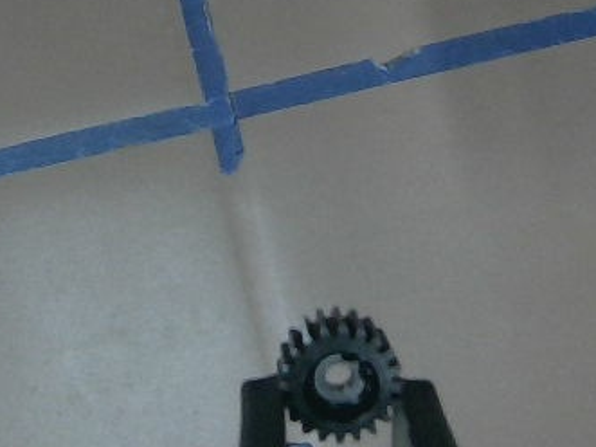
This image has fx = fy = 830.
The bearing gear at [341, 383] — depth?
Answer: approximately 6.1 inches
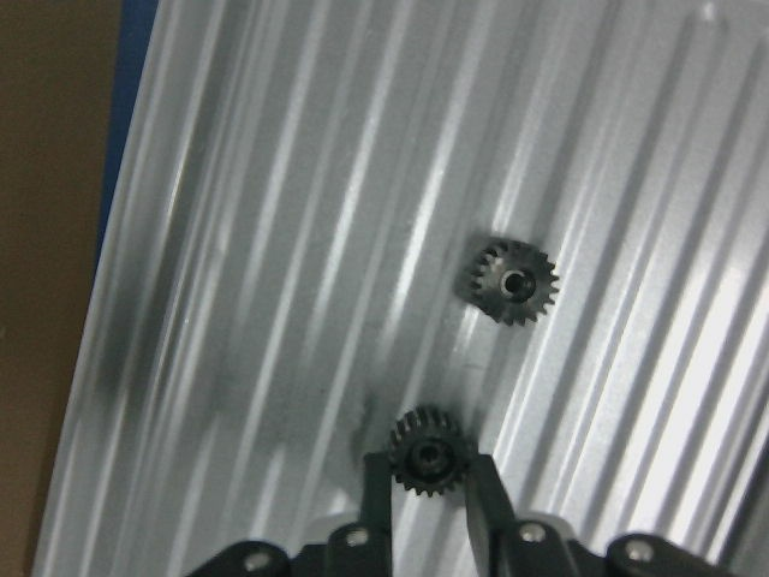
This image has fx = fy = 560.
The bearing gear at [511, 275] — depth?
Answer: approximately 5.6 inches
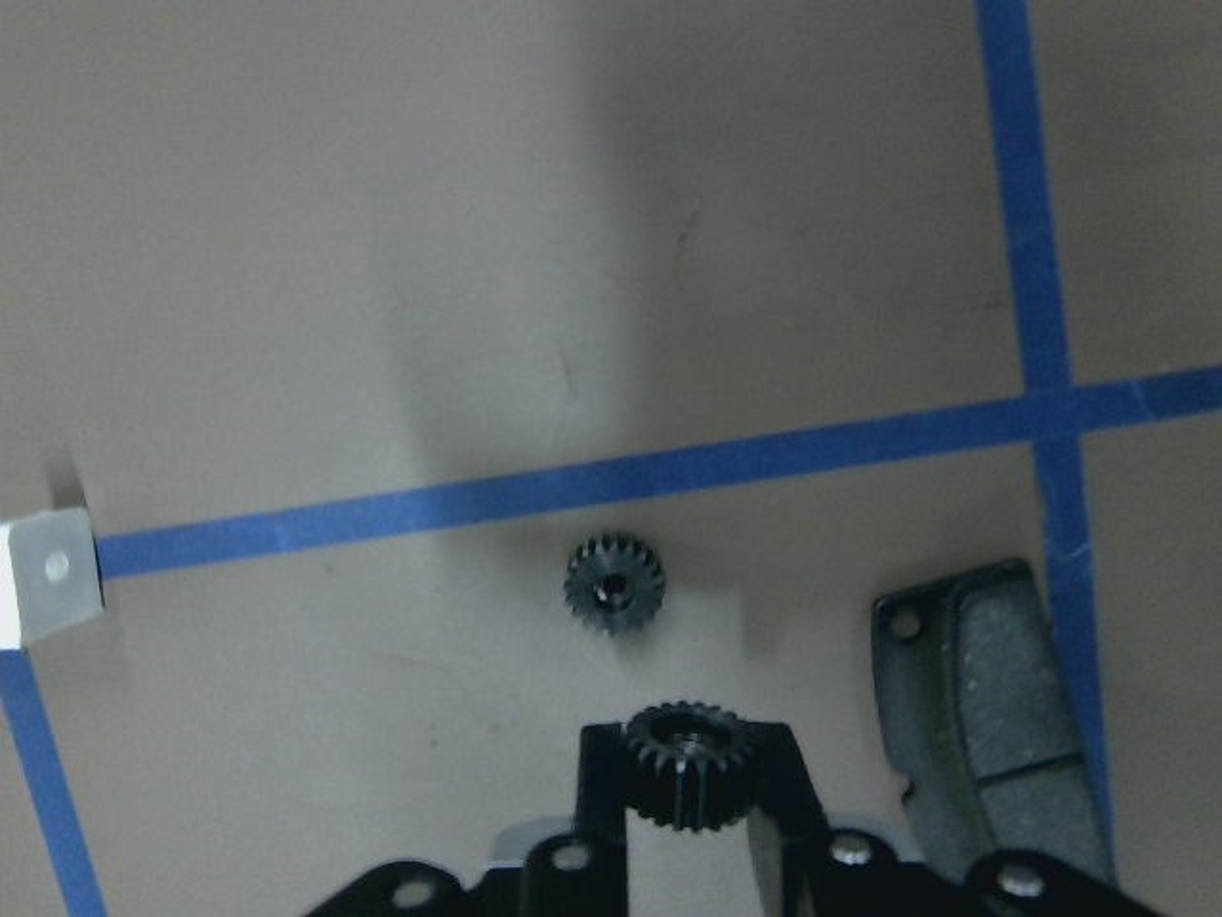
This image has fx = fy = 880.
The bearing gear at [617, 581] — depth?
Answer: approximately 7.4 inches
